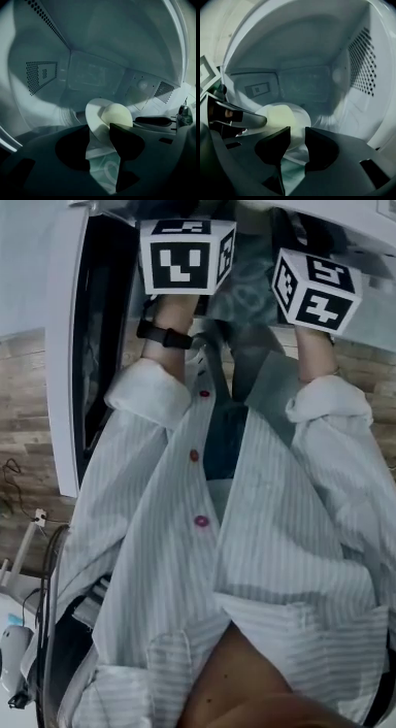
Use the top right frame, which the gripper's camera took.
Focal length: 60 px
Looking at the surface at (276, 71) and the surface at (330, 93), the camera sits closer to the surface at (330, 93).
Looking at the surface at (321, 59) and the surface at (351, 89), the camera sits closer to the surface at (351, 89).
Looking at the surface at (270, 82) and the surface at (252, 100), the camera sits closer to the surface at (252, 100).
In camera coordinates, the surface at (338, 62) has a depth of 0.099 metres.
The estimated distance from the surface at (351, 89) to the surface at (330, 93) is 0.170 metres.
